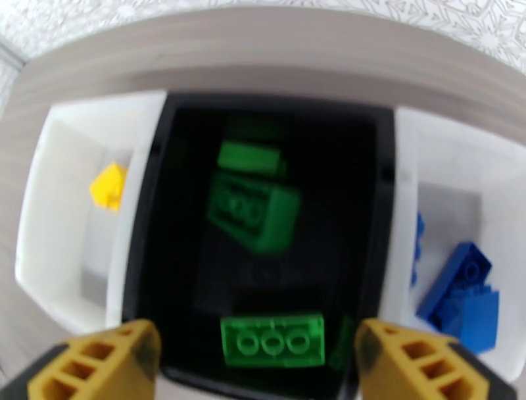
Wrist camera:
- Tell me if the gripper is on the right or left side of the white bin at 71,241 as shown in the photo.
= right
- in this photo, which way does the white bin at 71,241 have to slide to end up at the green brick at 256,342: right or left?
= right
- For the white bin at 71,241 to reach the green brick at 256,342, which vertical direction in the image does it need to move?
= down
